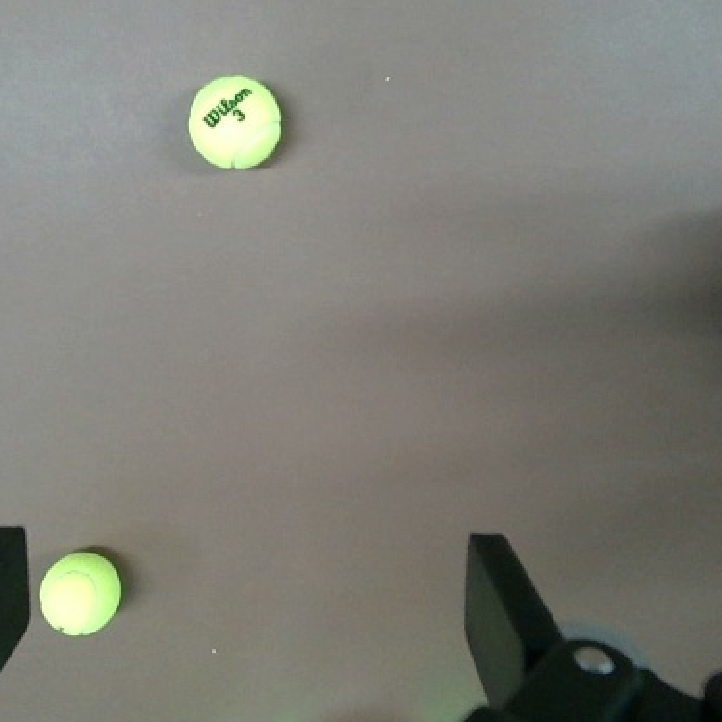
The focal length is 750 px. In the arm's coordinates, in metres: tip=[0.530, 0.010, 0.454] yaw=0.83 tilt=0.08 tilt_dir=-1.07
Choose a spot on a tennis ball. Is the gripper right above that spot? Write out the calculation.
Tennis ball: at (235, 112)
Spot straight below the gripper: (296, 279)
Offset right in the image ≈ -0.039 m
Offset up in the image ≈ 0.131 m
Image right, in the arm's axes = (cos(yaw), sin(yaw)) = (cos(0.83), sin(0.83)) = (0.675, 0.738)
Image up, in the arm's axes = (-sin(yaw), cos(yaw)) = (-0.738, 0.675)
Move = offset right * image right + offset up * image up = -0.039 * (0.675, 0.738) + 0.131 * (-0.738, 0.675) = (-0.123, 0.060) m
New position = tip + move = (0.530, 0.010) + (-0.123, 0.060) = (0.407, 0.070) m
Distance to move = sqrt((-0.123)^2 + 0.060^2) = 0.137 m
Lined up (within 0.02 m)? 0.137 >= 0.02, so no
